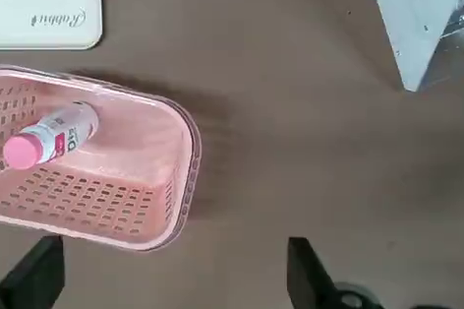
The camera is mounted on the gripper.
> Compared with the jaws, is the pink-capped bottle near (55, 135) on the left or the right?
left
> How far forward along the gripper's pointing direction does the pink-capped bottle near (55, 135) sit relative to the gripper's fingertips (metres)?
0.305 m in the pointing direction.
